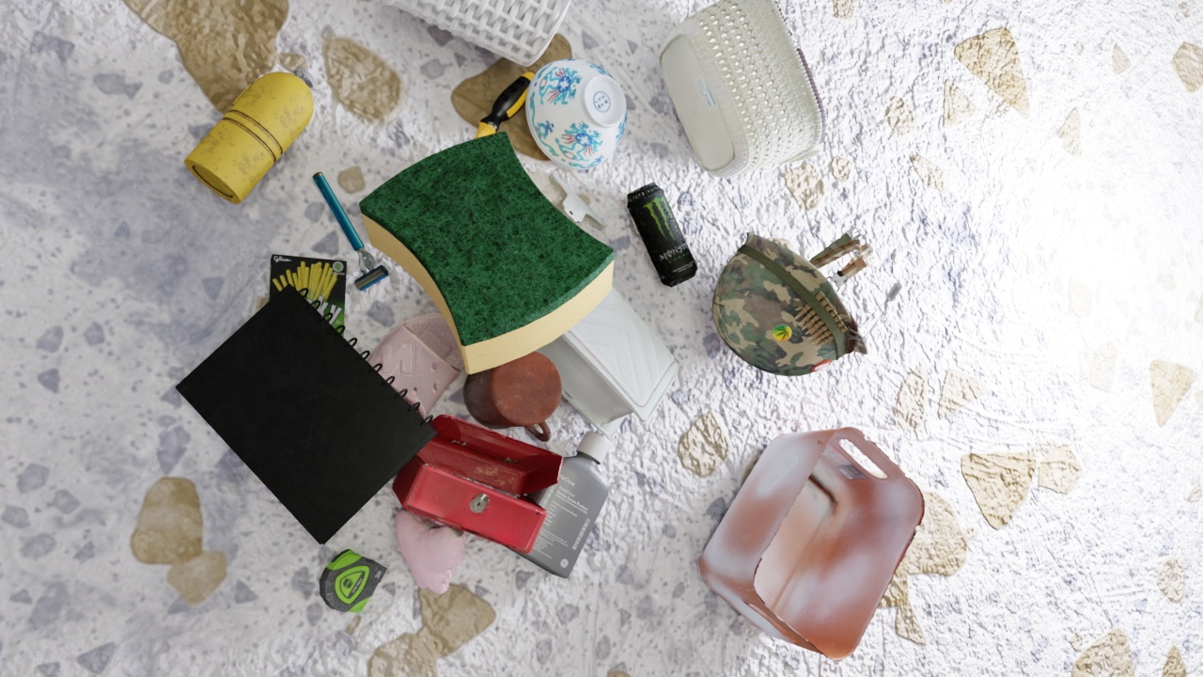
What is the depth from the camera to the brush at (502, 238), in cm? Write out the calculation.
Edges: (425, 157), (557, 338)
True size across the line of sight ≈ 25.2 cm
Size in pixels = sqrt((557 - 425)^2 + (338 - 157)^2) = 224 px
Focal length ≈ 860 px
Distance = focal length * true size / size in pixels = 860 * 25.2 / 224 = 96.8 cm
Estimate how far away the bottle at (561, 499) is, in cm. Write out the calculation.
Edges: (600, 433), (537, 565)
True size across the line of sight ≈ 18.1 cm
Size in pixels = sqrt((600 - 537)^2 + (565 - 433)^2) = 146 px
Distance = focal length * true size / size in pixels = 860 * 18.1 / 146 = 106.6 cm
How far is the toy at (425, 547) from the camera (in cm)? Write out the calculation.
Edges: (394, 526), (463, 552)
True size across the line of sight ≈ 8.4 cm
Size in pixels = sqrt((463 - 394)^2 + (552 - 526)^2) = 74 px
Distance = focal length * true size / size in pixels = 860 * 8.4 / 74 = 97.6 cm
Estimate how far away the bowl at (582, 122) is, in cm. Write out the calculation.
Edges: (575, 59), (575, 170)
True size across the line of sight ≈ 14.2 cm
Size in pixels = 170 - 59 = 111 px
Distance = focal length * true size / size in pixels = 860 * 14.2 / 111 = 110.0 cm
